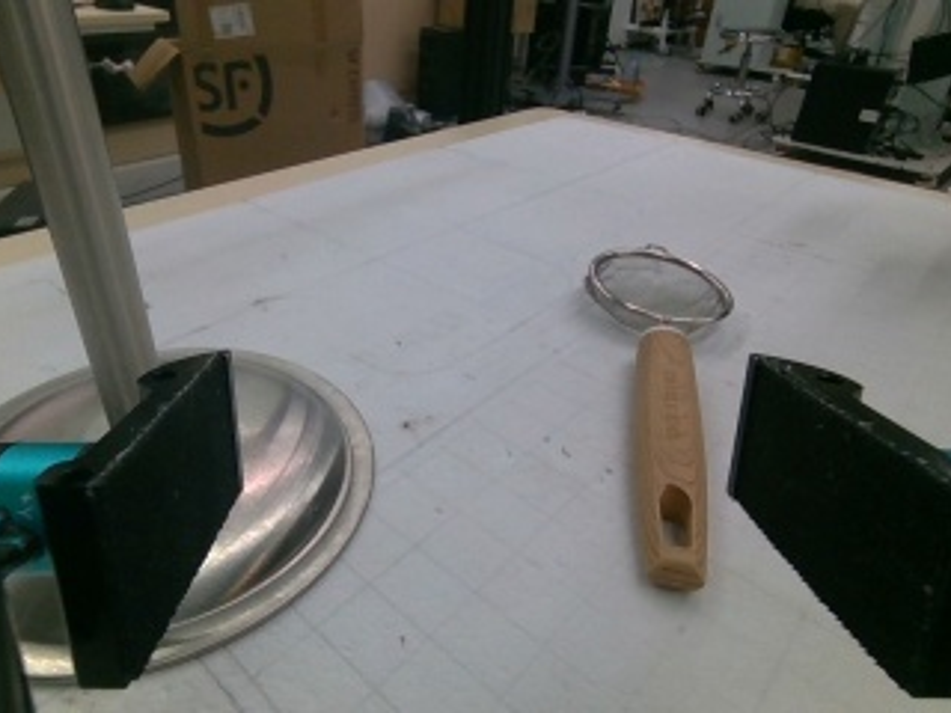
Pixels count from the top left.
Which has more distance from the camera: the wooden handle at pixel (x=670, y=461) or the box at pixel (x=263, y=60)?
box
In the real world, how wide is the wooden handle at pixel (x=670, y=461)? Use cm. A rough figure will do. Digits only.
2
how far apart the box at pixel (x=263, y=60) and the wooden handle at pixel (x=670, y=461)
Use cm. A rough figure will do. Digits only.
177
